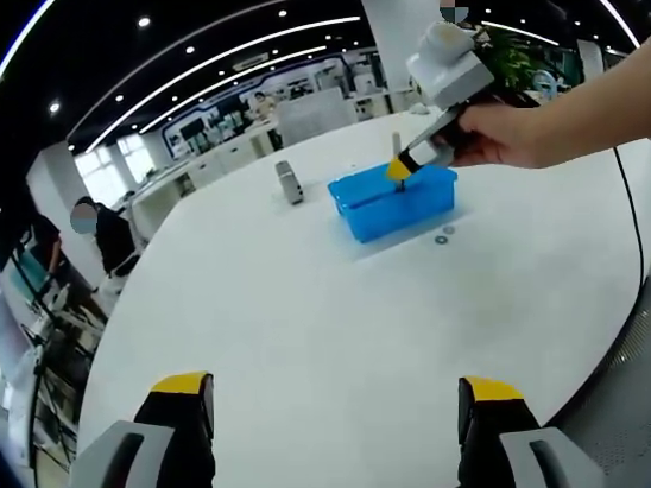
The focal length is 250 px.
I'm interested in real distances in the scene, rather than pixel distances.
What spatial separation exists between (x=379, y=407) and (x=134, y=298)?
550mm

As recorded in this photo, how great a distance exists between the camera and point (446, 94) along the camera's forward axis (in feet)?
0.585

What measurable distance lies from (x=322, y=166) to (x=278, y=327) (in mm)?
492

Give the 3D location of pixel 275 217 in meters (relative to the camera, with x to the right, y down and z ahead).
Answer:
(-0.100, -0.052, 0.487)

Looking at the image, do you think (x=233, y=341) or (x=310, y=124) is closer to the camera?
(x=233, y=341)

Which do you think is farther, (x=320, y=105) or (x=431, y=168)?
(x=320, y=105)

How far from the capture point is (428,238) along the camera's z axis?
11.78 inches

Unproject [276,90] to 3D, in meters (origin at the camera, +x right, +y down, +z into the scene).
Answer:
(-1.050, -3.171, 4.427)

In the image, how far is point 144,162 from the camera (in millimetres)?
4309

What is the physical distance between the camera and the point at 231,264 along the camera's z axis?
402 millimetres

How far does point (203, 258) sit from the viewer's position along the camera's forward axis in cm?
45.9

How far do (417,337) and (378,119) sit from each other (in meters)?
1.058

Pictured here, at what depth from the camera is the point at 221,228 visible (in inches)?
21.45

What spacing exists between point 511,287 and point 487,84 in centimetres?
19.7

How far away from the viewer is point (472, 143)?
22.1 cm

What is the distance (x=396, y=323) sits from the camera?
0.720 ft

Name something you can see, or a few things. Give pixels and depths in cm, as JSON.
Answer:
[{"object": "container", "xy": [394, 202], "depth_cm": 30.4}, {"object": "washers", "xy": [442, 238], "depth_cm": 29.0}]
